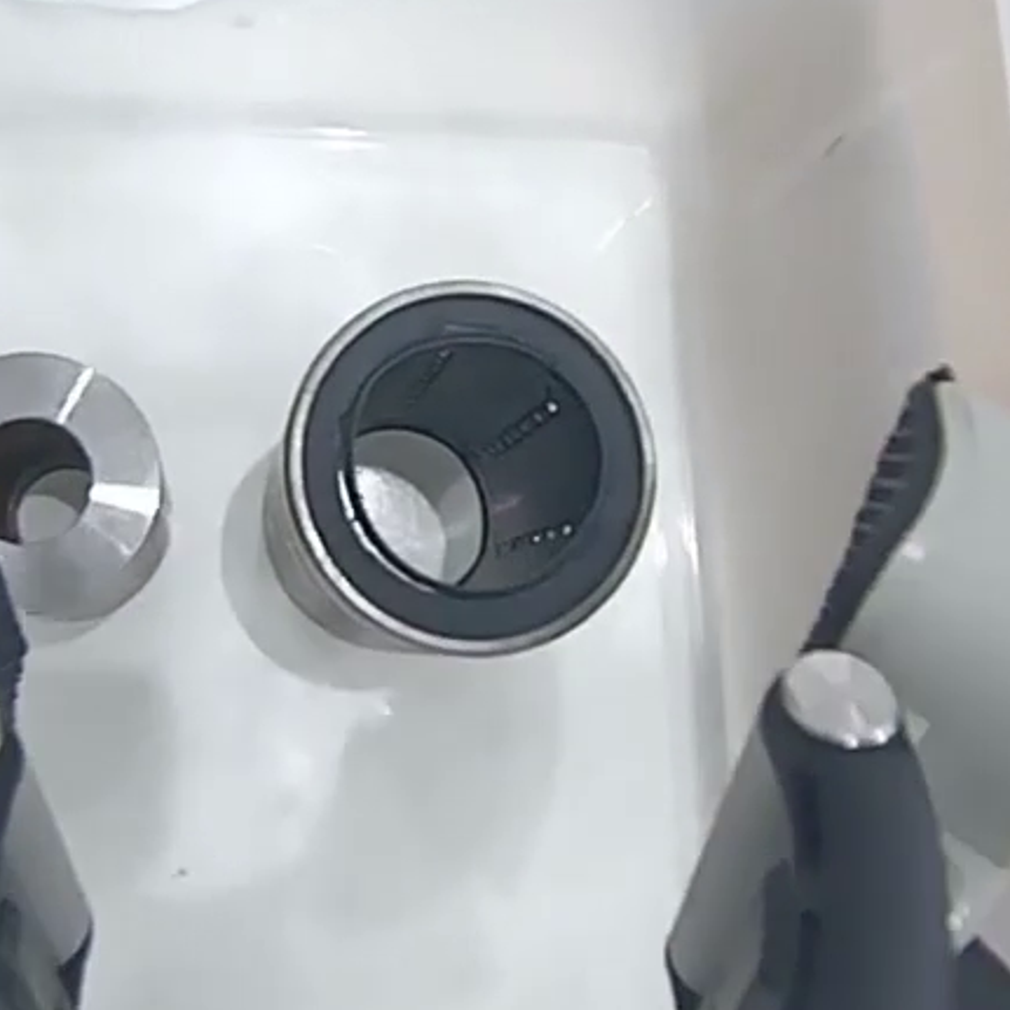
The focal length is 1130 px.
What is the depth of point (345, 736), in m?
0.211
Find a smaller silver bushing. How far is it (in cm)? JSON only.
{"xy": [64, 458], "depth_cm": 16.5}
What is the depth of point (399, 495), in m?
0.211
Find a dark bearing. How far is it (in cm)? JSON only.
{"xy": [460, 493], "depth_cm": 20.3}
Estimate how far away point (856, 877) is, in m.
0.075
